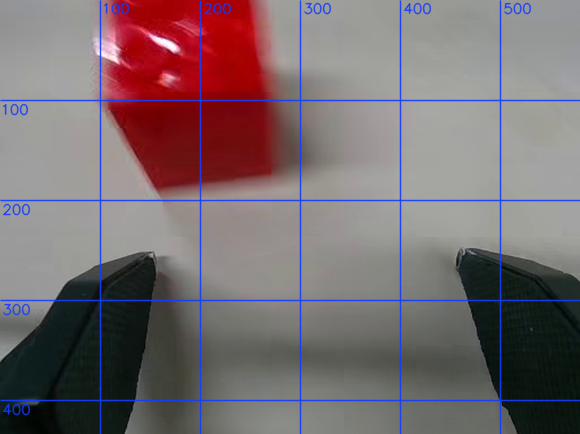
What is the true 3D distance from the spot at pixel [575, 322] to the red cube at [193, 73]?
0.074 m
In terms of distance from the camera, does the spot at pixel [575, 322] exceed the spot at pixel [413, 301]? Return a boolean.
False
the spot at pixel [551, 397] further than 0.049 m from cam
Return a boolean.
True
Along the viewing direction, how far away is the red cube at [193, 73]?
0.082 m
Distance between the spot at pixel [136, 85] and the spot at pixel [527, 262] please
0.080 m
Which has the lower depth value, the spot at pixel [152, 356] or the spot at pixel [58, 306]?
The spot at pixel [58, 306]
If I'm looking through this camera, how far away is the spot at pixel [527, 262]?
0.086 m
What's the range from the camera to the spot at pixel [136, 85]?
0.081 m
